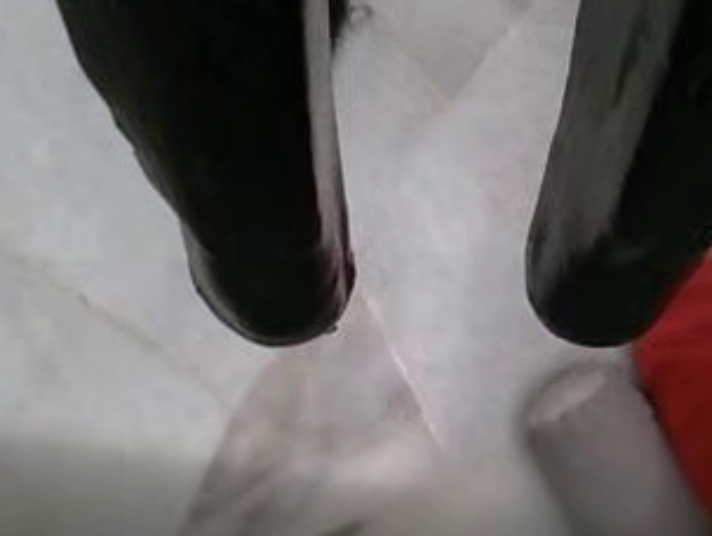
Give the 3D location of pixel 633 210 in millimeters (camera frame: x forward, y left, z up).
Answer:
(73, -22, 4)

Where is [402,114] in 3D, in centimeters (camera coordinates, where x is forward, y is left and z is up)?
(64.4, -3.3, 10.2)

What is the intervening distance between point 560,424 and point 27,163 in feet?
1.25

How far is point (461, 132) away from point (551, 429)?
0.687 feet

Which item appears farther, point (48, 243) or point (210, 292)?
point (48, 243)

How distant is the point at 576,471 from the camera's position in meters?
0.60

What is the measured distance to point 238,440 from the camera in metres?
0.64

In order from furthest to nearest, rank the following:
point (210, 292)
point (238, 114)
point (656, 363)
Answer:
point (656, 363) > point (210, 292) > point (238, 114)

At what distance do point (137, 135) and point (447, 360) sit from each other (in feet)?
1.94

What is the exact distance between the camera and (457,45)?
646 millimetres

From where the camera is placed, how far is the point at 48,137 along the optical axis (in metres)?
0.63

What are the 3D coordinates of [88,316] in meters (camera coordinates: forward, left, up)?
(0.630, 0.174, -0.033)

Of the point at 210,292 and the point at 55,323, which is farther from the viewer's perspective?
the point at 55,323

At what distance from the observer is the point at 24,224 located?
0.62 meters

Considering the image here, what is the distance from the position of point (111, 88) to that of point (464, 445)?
0.61 metres

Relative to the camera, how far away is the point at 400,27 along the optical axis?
64.3 cm

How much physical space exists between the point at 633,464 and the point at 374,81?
0.30 m

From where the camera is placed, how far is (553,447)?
1.992ft

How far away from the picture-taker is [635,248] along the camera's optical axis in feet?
0.25

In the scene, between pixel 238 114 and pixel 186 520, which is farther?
pixel 186 520

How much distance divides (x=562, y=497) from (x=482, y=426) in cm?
7.7

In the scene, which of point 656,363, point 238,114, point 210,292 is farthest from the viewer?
point 656,363

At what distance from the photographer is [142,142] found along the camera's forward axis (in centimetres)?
6.8
